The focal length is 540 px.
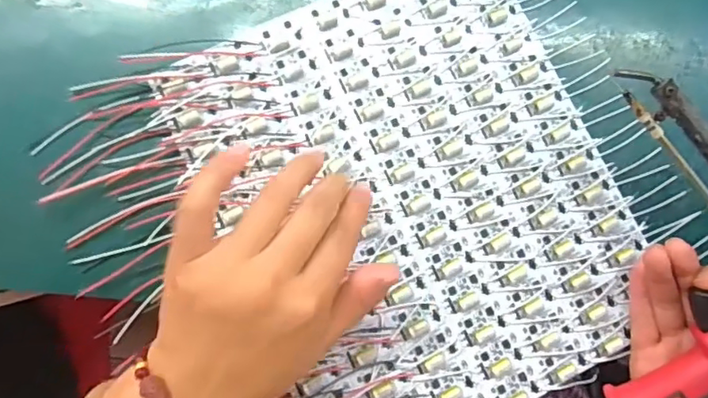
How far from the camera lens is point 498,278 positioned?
345 mm

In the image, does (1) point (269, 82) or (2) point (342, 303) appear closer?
(2) point (342, 303)

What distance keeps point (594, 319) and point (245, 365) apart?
21.3 cm

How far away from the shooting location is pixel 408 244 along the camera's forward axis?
34.9 cm

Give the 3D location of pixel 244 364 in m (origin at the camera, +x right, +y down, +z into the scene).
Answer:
(-0.049, 0.076, 0.268)

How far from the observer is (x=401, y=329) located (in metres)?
0.345

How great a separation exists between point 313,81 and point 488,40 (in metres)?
0.121

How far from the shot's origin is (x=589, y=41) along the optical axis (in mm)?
354

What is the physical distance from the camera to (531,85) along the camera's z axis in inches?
13.86

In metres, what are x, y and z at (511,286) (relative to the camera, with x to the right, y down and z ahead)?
(0.102, 0.056, 0.345)

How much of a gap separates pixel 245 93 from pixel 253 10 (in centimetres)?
5.8

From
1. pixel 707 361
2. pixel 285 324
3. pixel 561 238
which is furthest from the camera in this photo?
pixel 561 238

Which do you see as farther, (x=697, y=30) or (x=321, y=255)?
(x=697, y=30)

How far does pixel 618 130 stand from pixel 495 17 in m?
0.114

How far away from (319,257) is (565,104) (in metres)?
0.202

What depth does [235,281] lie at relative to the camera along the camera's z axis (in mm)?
252

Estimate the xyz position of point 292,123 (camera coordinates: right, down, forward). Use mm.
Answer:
(-38, -50, 355)

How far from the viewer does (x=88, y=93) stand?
0.357 m

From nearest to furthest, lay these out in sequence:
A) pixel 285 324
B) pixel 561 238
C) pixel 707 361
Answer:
pixel 285 324, pixel 707 361, pixel 561 238

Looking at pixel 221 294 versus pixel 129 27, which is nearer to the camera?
pixel 221 294

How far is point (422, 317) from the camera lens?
1.132 ft

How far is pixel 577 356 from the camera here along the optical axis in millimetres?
343

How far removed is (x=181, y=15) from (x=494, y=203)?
23.9cm
